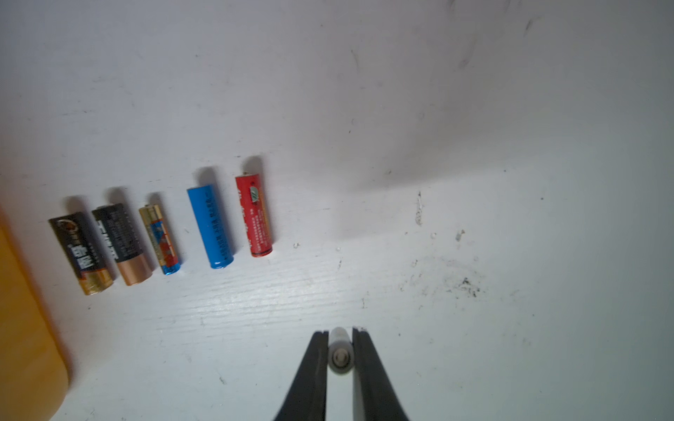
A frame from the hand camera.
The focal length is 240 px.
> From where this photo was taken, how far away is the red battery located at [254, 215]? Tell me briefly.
I'd estimate 0.137 m.
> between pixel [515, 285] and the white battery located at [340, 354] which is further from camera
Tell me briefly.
Pixel [515, 285] lies farther out.
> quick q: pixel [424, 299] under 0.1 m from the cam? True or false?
False.
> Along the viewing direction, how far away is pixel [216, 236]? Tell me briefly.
Looks like 0.140 m.
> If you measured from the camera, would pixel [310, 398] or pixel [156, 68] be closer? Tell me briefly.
Going with pixel [310, 398].
